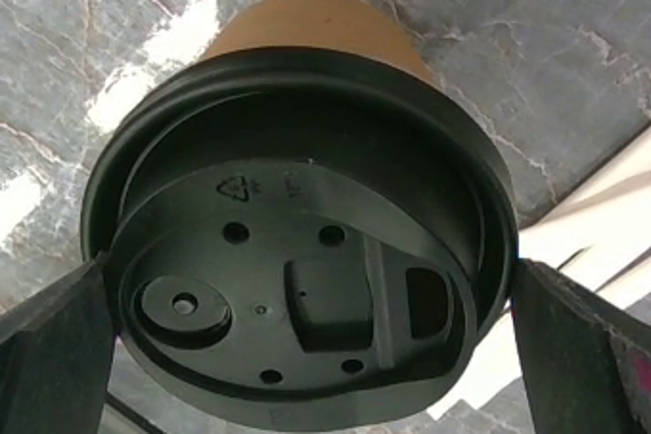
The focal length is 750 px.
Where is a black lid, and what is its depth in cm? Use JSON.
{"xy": [299, 213], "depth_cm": 12.6}
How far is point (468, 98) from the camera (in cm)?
23.4
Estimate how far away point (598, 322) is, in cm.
10.7
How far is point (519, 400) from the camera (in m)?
0.300
